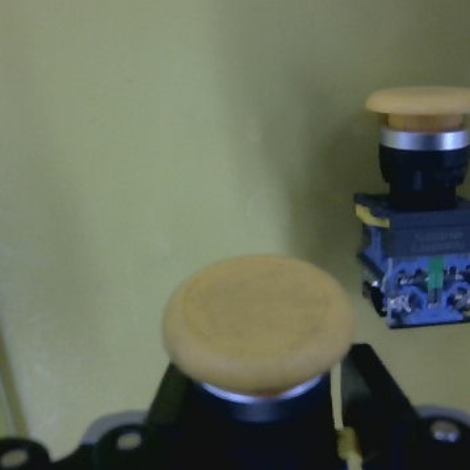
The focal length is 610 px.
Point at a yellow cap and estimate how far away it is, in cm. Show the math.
Position in the image: (259, 323)
Edges: (163, 324), (353, 324)
Size in the image = 353 - 163 = 190 px
Physical size: about 3.9 cm
Distance from the camera = focal length * physical size / size in the image = 610 * 3.9 / 190 = 12.5 cm
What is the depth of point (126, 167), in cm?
21.6
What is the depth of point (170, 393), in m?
0.130
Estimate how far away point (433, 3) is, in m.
0.220
